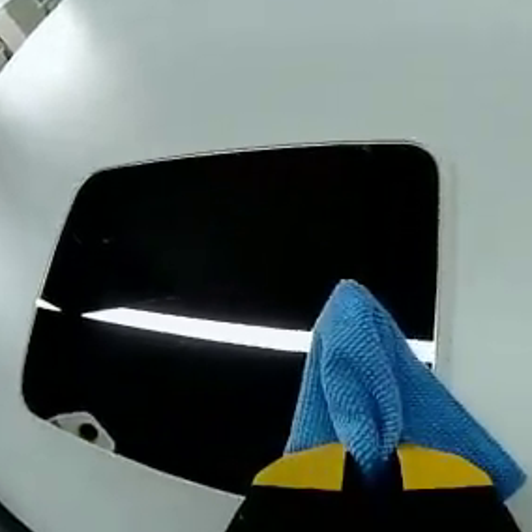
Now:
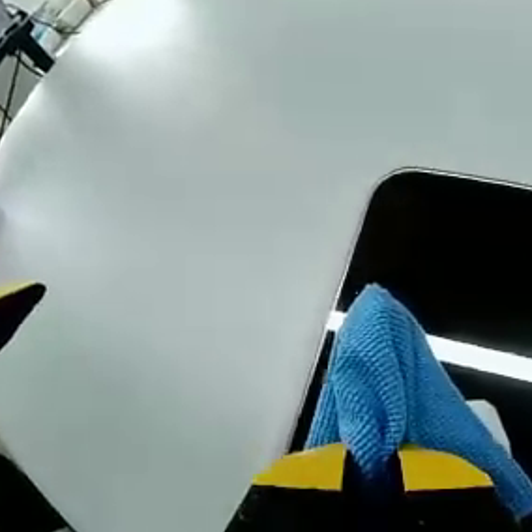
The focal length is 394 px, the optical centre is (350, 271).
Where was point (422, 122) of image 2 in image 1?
[117, 135]
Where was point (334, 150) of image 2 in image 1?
[72, 169]
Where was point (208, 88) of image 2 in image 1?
[31, 142]
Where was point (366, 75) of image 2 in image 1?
[103, 111]
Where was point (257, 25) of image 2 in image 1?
[66, 85]
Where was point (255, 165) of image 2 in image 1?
[39, 189]
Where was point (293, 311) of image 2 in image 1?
[37, 271]
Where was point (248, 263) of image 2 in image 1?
[26, 249]
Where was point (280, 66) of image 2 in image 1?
[66, 117]
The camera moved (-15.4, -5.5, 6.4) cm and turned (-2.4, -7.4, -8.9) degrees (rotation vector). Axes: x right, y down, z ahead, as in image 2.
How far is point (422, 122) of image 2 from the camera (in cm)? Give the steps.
Match in image 1: (117, 135)
Lens distortion: too large to triangulate
Depth by eye ≈ 18.4 cm
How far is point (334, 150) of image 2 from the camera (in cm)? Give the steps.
Match in image 1: (72, 169)
Lens distortion: too large to triangulate
Depth by eye ≈ 19.0 cm
